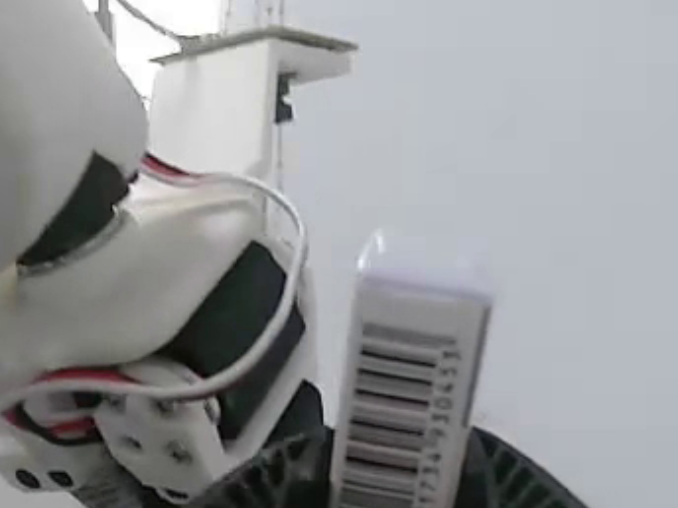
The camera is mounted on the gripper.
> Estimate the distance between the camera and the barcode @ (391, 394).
10.9 cm
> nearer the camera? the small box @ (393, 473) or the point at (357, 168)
The small box @ (393, 473)
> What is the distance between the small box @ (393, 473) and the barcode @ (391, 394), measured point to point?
1.1 cm
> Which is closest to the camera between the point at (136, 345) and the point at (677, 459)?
The point at (136, 345)
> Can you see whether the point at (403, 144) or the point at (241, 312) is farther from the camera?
The point at (403, 144)
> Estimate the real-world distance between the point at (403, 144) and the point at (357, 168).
3.8 cm
